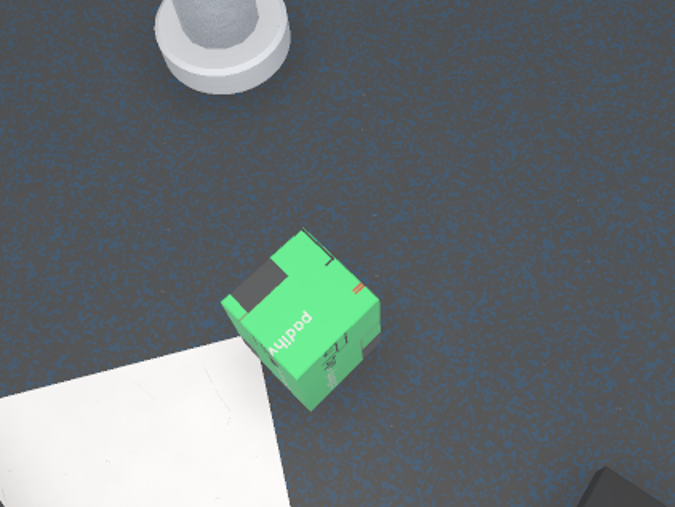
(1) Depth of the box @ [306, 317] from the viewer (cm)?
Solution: 50.5 cm
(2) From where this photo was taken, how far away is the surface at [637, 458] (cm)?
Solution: 55.9 cm
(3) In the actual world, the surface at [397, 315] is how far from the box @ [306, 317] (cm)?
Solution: 11.7 cm
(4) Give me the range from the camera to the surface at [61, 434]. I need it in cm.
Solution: 58.8 cm
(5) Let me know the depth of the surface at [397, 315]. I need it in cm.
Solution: 60.4 cm
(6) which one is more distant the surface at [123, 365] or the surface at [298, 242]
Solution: The surface at [123, 365]
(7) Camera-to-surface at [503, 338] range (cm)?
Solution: 59.4 cm
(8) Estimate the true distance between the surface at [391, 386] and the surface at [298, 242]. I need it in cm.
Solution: 13.3 cm
